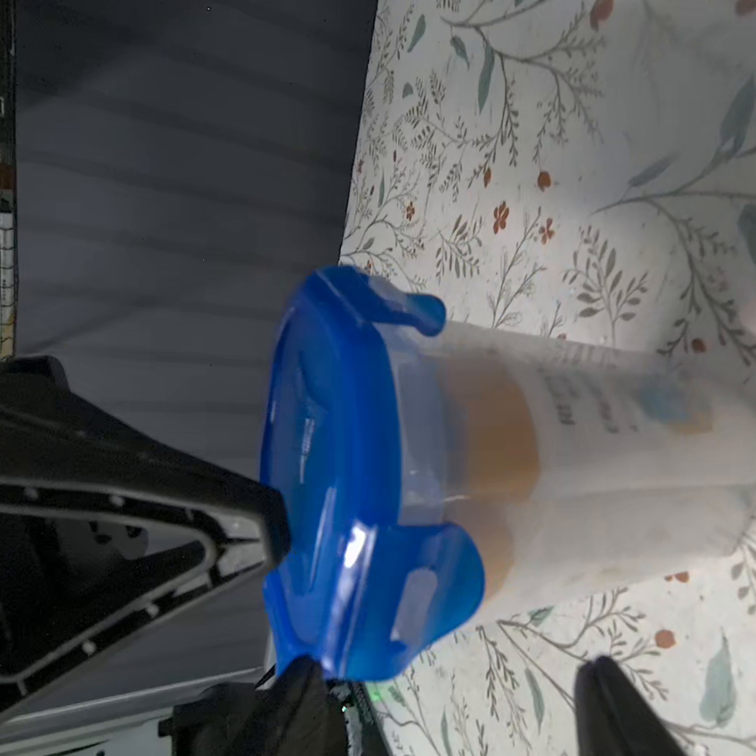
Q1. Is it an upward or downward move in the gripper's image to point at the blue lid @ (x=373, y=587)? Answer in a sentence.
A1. To face the blue lid @ (x=373, y=587) head-on, the arm should shift in its camera frame up.

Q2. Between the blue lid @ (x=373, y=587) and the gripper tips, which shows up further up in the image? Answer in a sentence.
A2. In the image, the blue lid @ (x=373, y=587) appears further up.

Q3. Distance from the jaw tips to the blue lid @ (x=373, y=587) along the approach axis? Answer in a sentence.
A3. Along the tool axis, the blue lid @ (x=373, y=587) sits beyond the tool tip by 9 mm.

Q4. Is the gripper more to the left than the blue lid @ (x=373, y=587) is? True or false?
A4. False

